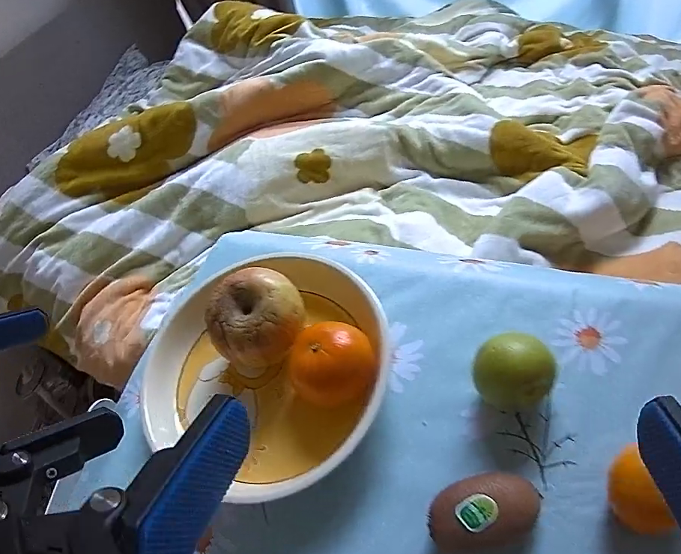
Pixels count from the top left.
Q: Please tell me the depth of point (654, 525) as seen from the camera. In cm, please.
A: It's roughly 17.8 cm from the lens.
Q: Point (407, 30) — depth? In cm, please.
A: About 106.7 cm from the camera.
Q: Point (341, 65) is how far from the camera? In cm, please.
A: Looks like 84.5 cm.
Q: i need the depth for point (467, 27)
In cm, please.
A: The depth is 98.9 cm.
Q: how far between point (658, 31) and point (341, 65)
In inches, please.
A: 41.2 in or so.
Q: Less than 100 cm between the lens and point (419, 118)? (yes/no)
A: yes
